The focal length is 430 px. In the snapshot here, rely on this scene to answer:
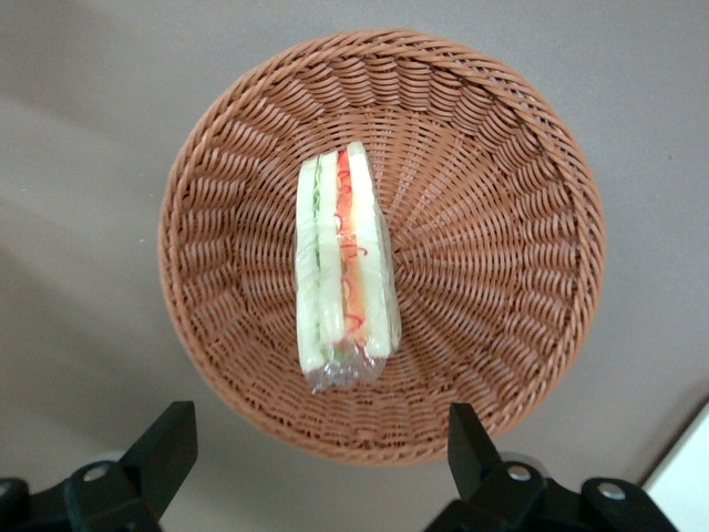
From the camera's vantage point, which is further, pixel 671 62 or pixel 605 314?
pixel 605 314

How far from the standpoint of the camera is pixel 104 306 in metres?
0.367

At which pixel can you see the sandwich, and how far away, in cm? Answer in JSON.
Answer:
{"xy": [343, 261], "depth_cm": 23.8}

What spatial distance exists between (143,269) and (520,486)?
13.36 inches

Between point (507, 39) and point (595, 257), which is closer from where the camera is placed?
point (595, 257)

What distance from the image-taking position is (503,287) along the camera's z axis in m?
0.320

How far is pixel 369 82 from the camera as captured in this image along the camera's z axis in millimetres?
278

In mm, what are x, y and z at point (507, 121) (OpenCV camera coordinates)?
(92, -92, 263)

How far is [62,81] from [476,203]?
32.4 cm

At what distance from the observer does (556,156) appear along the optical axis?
25.2cm

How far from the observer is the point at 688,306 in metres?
0.325

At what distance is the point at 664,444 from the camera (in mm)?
353

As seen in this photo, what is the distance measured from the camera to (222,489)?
1.316 ft

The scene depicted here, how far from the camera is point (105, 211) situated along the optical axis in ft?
1.136

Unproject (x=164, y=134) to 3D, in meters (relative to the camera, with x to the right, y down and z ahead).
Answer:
(-0.148, -0.105, 0.328)

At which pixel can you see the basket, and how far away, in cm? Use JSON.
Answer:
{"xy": [500, 221], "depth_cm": 30.8}

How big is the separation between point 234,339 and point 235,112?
0.544 feet

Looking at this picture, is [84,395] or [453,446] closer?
[453,446]

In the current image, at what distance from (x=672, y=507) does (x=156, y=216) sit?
1.621 feet
